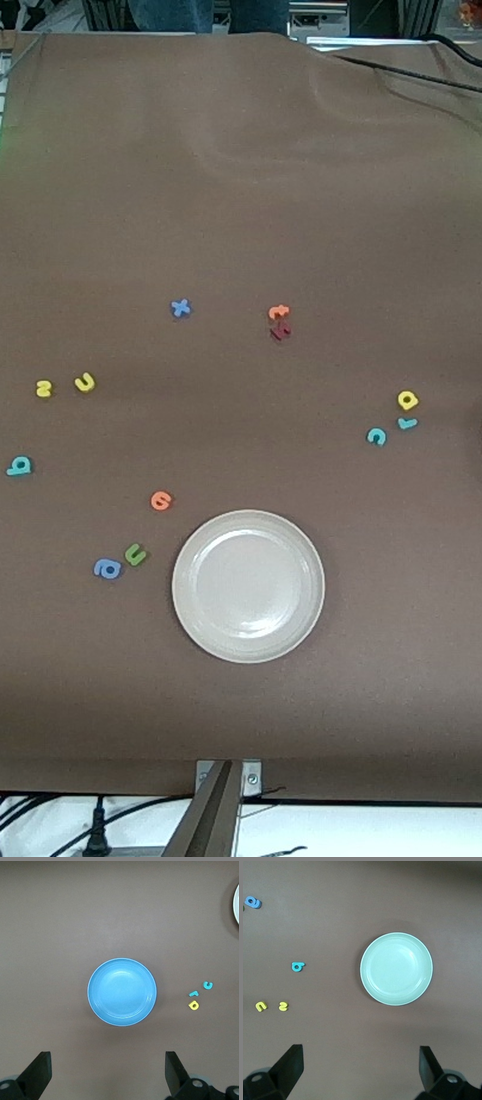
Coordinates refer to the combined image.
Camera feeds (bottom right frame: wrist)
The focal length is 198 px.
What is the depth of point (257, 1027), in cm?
55.0
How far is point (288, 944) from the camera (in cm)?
52.5
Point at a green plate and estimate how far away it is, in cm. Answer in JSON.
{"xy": [396, 968], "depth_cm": 55.3}
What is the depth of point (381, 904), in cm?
53.0
